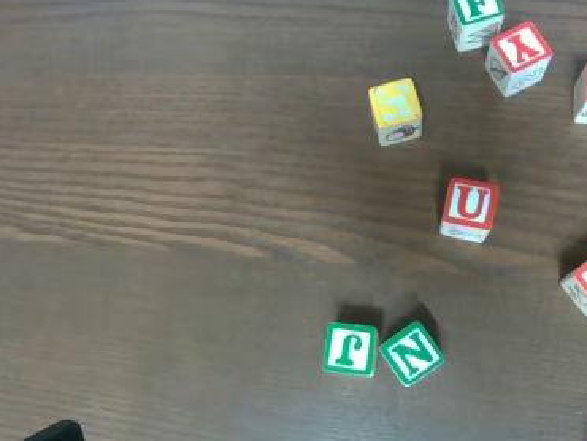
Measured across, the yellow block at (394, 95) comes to 3.0 cm.
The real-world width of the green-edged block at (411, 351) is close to 2.9 cm.
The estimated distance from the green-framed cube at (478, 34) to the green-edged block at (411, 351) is 22.6 cm.
